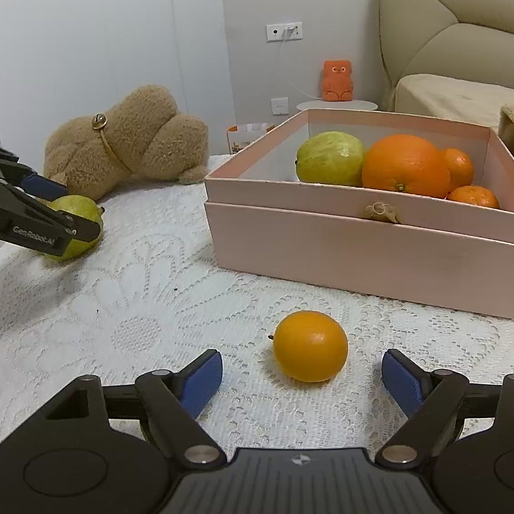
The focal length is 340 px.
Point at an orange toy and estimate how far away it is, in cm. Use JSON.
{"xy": [336, 81], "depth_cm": 132.3}
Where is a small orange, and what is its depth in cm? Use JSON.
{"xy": [311, 347], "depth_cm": 14.2}
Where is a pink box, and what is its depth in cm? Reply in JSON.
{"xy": [369, 261], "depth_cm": 18.5}
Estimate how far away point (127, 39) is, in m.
0.69
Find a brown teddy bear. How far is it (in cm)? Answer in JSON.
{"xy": [131, 140], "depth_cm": 30.6}
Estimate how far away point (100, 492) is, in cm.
4.0
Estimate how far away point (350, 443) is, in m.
0.13
